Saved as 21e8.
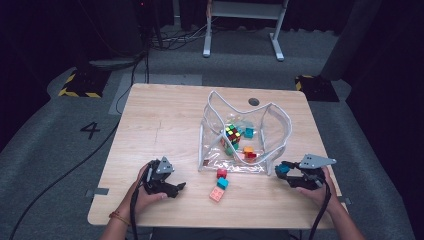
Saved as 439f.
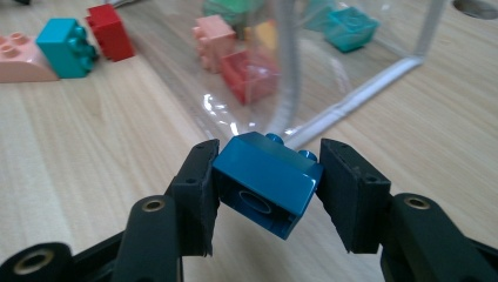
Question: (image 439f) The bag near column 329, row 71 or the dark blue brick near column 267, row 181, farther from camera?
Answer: the bag

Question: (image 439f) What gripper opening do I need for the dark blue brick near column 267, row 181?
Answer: 1.2 in

